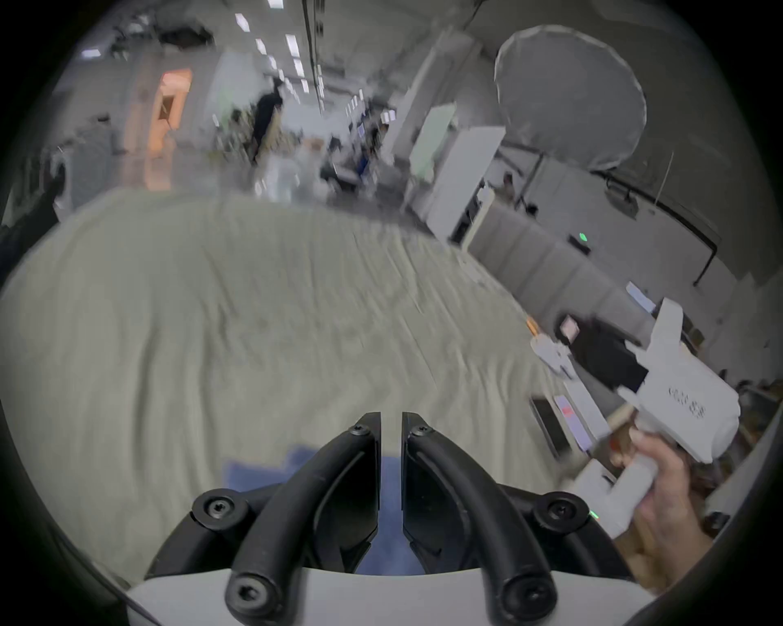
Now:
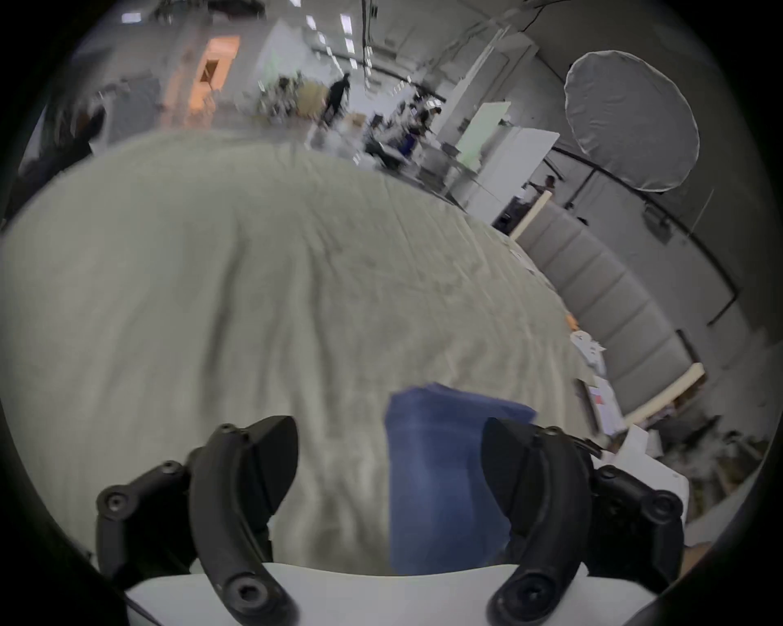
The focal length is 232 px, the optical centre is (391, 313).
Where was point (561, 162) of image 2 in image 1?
[516, 156]
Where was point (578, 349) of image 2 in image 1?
[539, 357]
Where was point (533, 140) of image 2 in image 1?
[481, 139]
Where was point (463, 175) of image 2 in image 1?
[419, 187]
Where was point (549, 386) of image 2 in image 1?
[481, 417]
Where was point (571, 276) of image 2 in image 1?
[526, 276]
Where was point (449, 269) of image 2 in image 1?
[359, 309]
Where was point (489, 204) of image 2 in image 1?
[446, 214]
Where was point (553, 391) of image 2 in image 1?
[487, 421]
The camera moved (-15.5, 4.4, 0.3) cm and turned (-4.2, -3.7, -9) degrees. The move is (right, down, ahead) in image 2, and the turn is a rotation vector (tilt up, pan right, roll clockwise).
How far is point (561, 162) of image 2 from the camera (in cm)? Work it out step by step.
Same point in image 1: (516, 156)
Lens distortion: too large to triangulate
Estimated depth ≈ 561.1 cm
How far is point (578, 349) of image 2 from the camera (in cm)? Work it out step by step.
Same point in image 1: (539, 357)
Lens distortion: too large to triangulate
Estimated depth ≈ 63.2 cm
